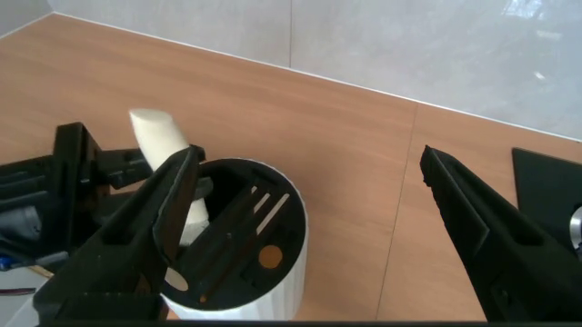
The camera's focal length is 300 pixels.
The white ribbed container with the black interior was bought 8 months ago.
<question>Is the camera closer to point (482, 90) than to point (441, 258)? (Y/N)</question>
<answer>N.</answer>
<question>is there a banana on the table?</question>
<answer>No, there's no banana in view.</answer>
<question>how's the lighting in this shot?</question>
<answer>Bright and fairly even</answer>
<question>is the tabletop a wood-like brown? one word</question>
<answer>Yes</answer>
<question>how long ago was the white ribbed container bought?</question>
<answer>8 months ago</answer>
